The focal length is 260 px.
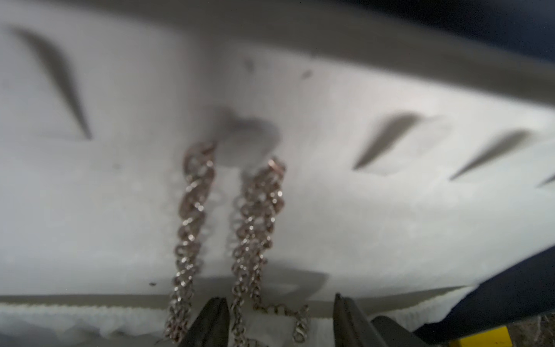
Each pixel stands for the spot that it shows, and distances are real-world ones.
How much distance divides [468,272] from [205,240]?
0.384ft

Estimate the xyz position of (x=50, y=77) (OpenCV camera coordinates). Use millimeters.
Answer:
(-35, -14, 40)

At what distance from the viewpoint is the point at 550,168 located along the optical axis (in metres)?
0.064

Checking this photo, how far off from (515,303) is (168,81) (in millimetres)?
162

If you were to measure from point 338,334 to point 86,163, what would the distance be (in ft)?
0.279

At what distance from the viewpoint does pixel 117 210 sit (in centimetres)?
6.4

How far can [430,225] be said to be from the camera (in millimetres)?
83

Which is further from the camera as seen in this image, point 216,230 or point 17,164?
point 216,230

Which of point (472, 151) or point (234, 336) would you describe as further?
point (234, 336)

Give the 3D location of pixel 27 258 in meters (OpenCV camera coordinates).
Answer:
(-0.071, 0.023, 0.076)

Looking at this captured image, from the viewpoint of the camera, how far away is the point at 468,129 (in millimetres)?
52

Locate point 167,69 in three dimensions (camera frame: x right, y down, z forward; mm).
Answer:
(-17, -15, 40)

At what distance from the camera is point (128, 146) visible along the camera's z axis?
0.051m

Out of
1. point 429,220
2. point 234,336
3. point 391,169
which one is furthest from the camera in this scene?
point 234,336

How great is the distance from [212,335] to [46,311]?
0.216ft

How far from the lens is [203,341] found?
0.242ft

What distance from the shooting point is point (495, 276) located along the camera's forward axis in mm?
125

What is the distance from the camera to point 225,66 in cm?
4.0

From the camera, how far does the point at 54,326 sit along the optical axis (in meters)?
0.104

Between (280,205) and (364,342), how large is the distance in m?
0.043

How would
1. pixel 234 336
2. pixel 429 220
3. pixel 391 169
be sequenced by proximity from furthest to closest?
pixel 234 336
pixel 429 220
pixel 391 169

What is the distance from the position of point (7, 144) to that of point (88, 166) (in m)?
0.013

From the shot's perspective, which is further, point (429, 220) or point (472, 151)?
point (429, 220)
